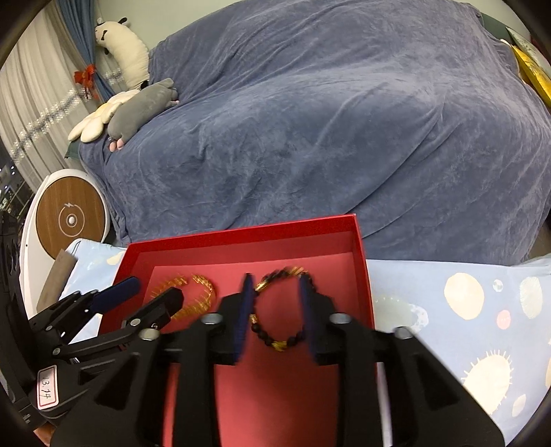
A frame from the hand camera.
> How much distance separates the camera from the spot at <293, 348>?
approx. 5.5 in
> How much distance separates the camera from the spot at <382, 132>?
approx. 16.8 in
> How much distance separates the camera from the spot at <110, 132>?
approx. 29.4 in
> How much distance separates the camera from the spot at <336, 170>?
approx. 20.4 in
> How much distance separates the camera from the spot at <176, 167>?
approx. 26.3 in
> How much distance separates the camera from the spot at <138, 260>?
approx. 8.4 in
